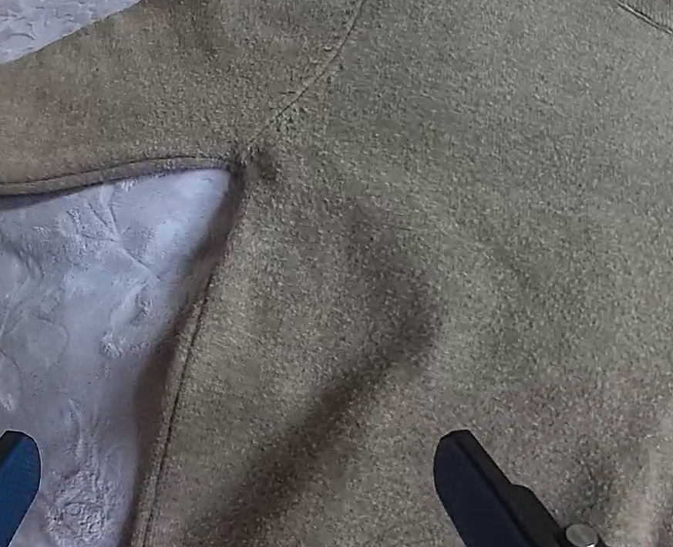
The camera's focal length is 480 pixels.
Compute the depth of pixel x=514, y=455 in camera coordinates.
about 0.156 metres
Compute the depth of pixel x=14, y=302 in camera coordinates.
about 0.217 metres
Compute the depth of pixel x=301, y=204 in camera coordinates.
about 0.192 metres
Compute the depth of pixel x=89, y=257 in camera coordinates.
about 0.217 metres
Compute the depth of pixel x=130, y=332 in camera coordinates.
about 0.202 metres
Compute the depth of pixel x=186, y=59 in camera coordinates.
about 0.236 metres
